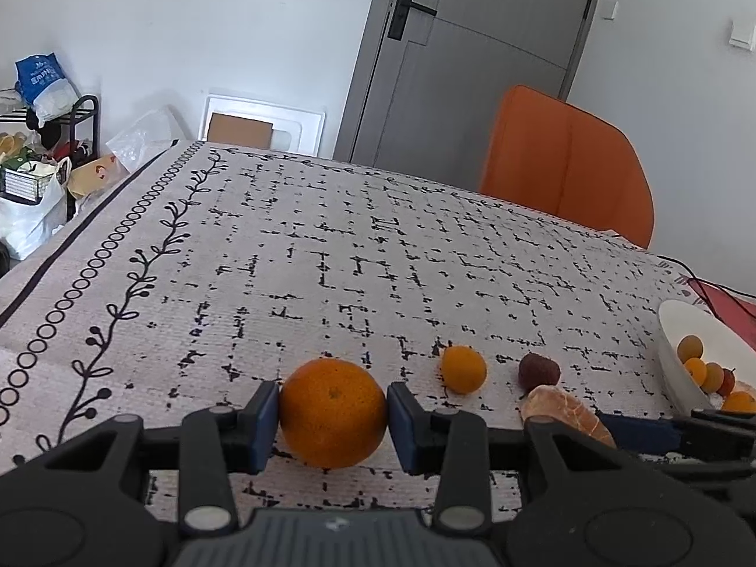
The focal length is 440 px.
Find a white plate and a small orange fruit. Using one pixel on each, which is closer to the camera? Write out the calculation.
White plate: at (681, 319), depth ≈ 31.1 cm
Small orange fruit: at (464, 372), depth ≈ 21.5 cm
Comparison: 21.5 < 31.1
Answer: small orange fruit
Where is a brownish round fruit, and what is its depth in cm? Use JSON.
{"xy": [535, 369], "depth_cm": 22.5}
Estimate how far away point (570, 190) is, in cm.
79.6
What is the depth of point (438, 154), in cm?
169.7
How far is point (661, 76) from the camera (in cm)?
99.1
